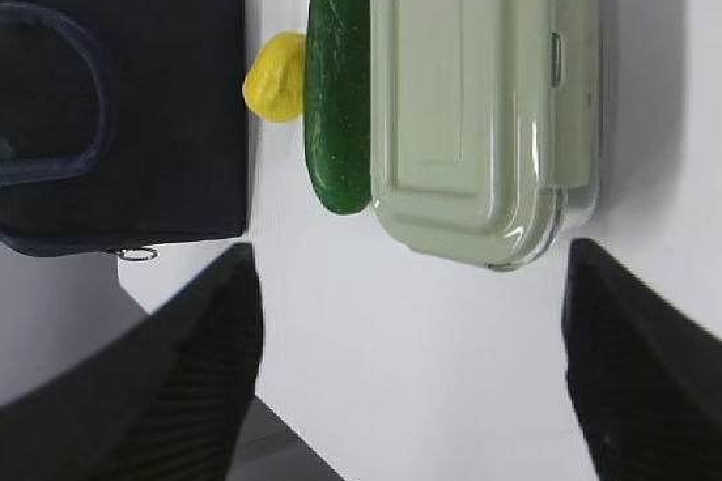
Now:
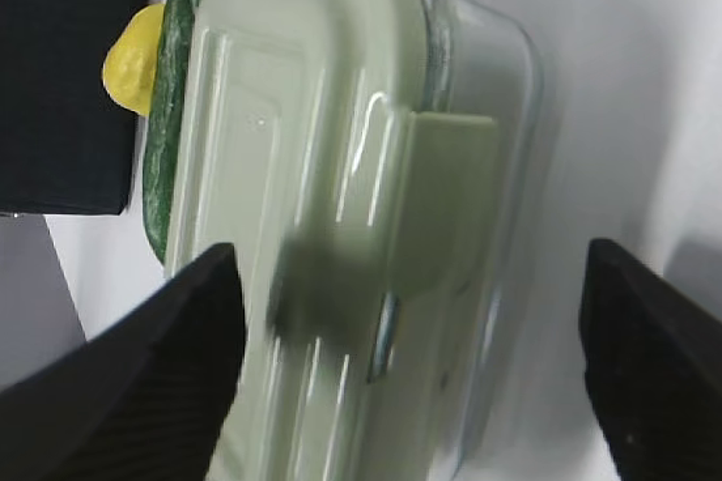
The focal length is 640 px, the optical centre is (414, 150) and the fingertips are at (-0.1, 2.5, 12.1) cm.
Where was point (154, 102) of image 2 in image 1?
[309, 78]
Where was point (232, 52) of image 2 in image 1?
out of view
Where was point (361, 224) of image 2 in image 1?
out of view
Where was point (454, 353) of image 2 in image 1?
[590, 85]
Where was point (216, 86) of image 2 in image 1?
out of view
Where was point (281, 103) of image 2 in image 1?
out of view
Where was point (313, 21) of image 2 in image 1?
out of view
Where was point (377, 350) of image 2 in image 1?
[554, 67]
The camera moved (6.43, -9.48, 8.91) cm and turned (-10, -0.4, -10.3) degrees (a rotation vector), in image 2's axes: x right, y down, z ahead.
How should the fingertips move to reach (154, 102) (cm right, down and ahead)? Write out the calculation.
In image 1: (309, 78)
Lens distortion: small
Without the rotation = (309, 78) rotated by (10, 0.4, 10.3) degrees = (335, -56)
Shift in x = 335 - 154 = 181 px
Pixels from centre = 335 - 414 = -79 px
Depth = (focal length · move right - pixels from centre · move ahead) / shift = (640 · 6.43 - (-79) · 8.91) / 181 = (4115.2 - (-703.89)) / 181 = 4819.09 / 181 = 26.6 cm
Right of the camera = (x - centre x) · depth / focal length = (154 - 414) · 26.6 / 640 = -10.8 cm
Down from the camera = (y - centre y) · depth / focal length = (102 - 150) · 26.6 / 640 = -2.0 cm
Offset = (right, down, depth) - fingertips = (-10.8, -2.0, 26.6) - (-0.1, 2.5, 12.1) = (-10.7, -4.5, 14.5) cm
Between the fingers? no
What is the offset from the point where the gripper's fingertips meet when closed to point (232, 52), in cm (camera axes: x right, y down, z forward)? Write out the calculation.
In image 1: out of view, so can't triangulate
Depth ≈ 15.9 cm
Right of the camera = (x - centre x) · depth / focal length = (232 - 414) · 15.9 / 640 = -4.5 cm
Down from the camera = (y - centre y) · depth / focal length = (52 - 150) · 15.9 / 640 = -2.4 cm
Offset = (right, down, depth) - fingertips = (-4.5, -2.4, 15.9) - (-0.1, 2.5, 12.1) = (-4.4, -4.9, 3.8) cm
Between the fingers? no
